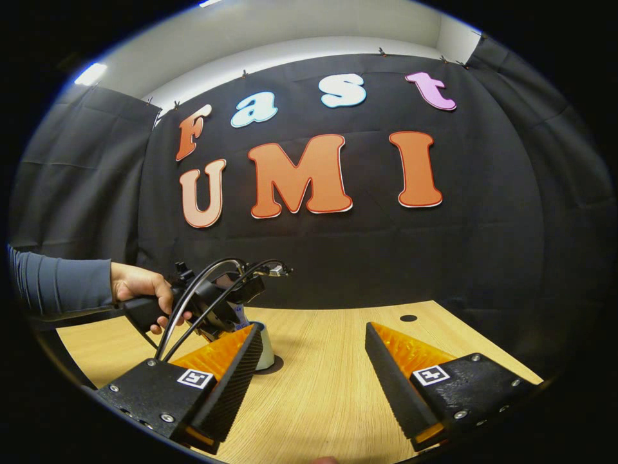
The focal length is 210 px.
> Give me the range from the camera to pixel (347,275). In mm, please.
Approx. 649 mm
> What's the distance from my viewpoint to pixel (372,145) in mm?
Approx. 617 mm
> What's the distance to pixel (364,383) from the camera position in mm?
Approx. 264 mm
